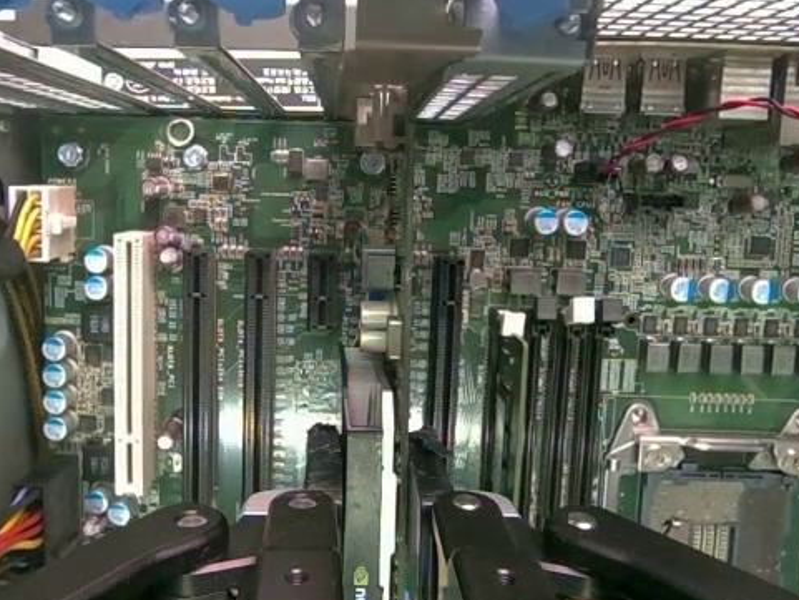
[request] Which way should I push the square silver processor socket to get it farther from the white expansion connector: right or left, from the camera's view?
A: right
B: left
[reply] A
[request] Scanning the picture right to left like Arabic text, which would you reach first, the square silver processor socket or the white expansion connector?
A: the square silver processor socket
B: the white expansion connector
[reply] A
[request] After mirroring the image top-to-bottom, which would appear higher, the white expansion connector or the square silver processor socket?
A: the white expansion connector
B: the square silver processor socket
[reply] B
